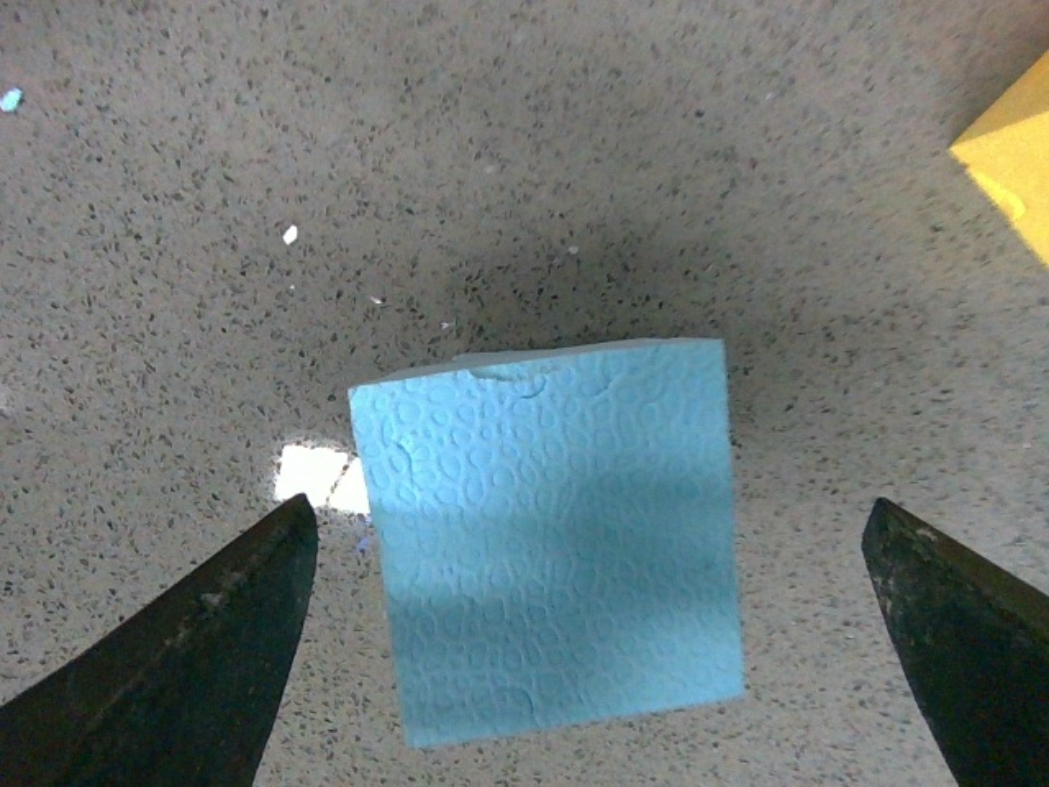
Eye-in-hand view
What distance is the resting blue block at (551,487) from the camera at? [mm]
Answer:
101 millimeters
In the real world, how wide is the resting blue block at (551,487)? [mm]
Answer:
56 millimeters
